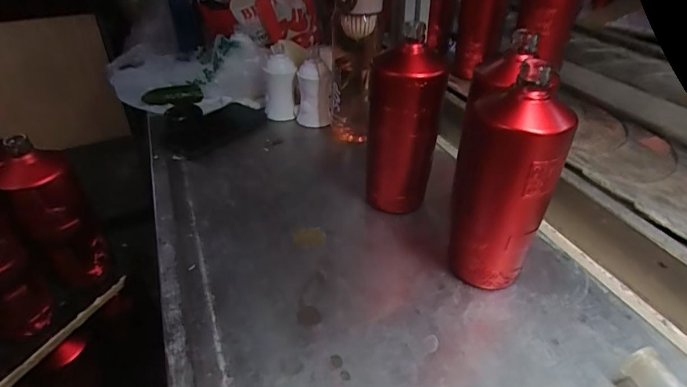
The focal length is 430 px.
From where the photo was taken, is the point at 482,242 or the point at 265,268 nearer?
the point at 482,242

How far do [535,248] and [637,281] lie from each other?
4.44 inches

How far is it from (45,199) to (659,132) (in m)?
0.870

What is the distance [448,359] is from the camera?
0.374 meters

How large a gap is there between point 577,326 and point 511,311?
60mm

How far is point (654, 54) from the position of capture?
989 mm

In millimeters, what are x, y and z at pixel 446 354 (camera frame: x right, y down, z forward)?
(91, 142, 377)

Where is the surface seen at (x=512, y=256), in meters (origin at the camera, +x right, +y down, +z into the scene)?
(0.166, 0.062, 0.419)

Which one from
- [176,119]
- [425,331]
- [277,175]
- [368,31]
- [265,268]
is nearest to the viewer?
[425,331]

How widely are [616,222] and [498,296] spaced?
0.169 m

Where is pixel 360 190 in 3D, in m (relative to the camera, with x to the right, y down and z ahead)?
(0.023, -0.004, 0.595)

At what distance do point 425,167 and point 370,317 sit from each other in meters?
0.205

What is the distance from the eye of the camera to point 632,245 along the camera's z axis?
466 mm

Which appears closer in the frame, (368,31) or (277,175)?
(277,175)

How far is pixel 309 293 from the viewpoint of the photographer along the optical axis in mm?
431

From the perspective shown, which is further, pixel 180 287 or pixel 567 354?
pixel 180 287

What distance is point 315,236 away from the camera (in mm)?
519

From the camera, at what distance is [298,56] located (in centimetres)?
82.0

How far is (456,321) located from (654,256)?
0.224m

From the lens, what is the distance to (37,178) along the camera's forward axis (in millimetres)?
509

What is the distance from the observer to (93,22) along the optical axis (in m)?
1.560

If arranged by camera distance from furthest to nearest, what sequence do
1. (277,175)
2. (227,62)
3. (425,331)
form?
1. (227,62)
2. (277,175)
3. (425,331)

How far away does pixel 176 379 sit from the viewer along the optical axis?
0.348 metres
